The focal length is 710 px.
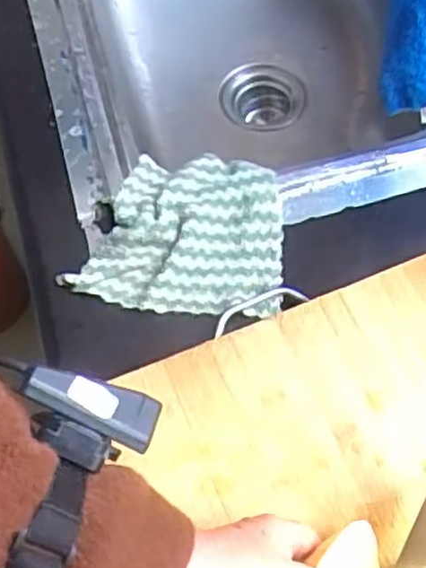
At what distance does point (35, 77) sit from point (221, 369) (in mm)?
363

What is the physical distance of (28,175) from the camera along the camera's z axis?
0.716 m

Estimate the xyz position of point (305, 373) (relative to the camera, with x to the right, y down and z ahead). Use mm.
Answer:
(71, 69, 536)

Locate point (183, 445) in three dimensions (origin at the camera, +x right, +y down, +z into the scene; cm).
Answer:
(-2.2, 11.8, 51.3)

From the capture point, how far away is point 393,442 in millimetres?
505

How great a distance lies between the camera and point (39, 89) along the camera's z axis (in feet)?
2.390

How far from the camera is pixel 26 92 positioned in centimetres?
73.4

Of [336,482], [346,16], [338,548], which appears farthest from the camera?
[346,16]

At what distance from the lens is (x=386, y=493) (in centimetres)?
48.6

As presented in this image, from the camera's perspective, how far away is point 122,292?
0.594m

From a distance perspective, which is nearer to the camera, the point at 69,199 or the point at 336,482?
the point at 336,482

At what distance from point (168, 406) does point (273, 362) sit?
87 mm

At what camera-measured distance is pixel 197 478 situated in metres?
0.499

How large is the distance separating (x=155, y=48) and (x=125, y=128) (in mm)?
452

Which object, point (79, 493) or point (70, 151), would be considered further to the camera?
point (70, 151)

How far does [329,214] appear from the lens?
2.058 feet

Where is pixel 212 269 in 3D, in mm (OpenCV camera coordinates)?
(0, -10, 601)

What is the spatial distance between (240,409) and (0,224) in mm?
939

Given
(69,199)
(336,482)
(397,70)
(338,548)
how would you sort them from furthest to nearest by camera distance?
(69,199) → (397,70) → (336,482) → (338,548)

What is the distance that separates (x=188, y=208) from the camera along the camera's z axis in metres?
0.621

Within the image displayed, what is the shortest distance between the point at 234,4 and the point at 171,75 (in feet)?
0.511

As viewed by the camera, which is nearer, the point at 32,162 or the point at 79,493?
the point at 79,493

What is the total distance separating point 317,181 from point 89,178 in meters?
0.200
